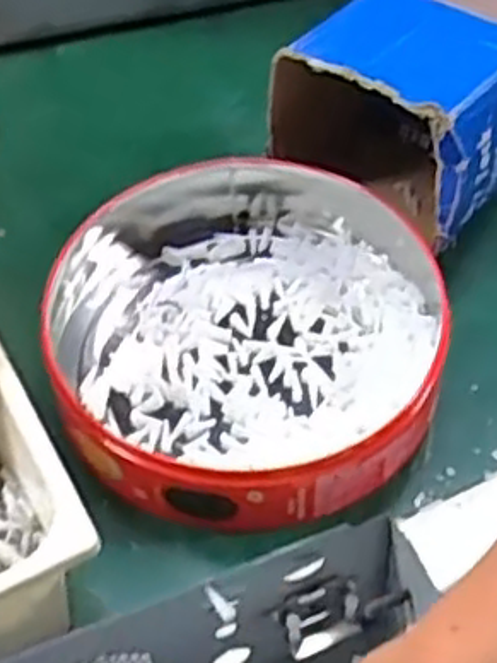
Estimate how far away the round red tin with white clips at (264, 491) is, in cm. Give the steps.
Opposite edges: (40, 344), (449, 344)
Actual size: about 26.3 cm
Size in pixels = 449 - 40 = 409 px
Focal length: about 1020 px
Distance = focal length * actual size / size in pixels = 1020 * 26.3 / 409 = 65.6 cm
